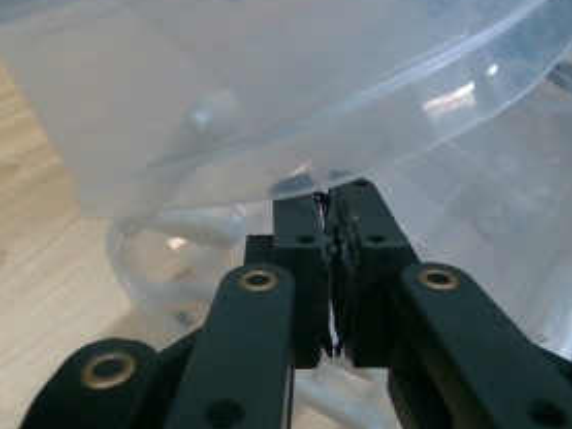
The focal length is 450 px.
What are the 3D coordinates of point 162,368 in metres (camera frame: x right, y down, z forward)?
(-0.017, 0.022, 0.063)

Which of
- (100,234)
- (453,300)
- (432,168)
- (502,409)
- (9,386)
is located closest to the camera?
(502,409)

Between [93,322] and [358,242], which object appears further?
[93,322]

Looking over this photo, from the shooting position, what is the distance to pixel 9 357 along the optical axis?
26.0 cm

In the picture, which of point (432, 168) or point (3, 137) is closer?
point (3, 137)

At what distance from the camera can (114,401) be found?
0.178 feet

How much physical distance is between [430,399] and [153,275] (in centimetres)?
26.1

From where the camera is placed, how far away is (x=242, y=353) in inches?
2.38

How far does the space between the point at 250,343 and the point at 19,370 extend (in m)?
0.256

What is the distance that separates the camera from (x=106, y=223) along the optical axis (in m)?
0.323

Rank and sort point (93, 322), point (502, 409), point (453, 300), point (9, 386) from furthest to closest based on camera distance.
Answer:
1. point (93, 322)
2. point (9, 386)
3. point (453, 300)
4. point (502, 409)

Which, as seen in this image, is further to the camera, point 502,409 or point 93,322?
point 93,322

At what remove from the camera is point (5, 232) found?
306 mm

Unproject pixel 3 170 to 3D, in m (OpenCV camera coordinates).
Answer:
(-0.212, -0.033, 0.334)

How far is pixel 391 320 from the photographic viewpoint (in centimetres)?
8.2

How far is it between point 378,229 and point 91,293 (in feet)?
0.837

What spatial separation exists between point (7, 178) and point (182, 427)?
0.346m

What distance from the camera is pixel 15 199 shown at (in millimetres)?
322

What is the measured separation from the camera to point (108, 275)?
0.987 feet

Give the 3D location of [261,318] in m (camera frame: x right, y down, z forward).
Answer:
(-0.004, 0.016, 0.068)

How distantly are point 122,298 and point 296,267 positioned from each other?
24.1 cm

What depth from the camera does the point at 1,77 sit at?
38.9cm
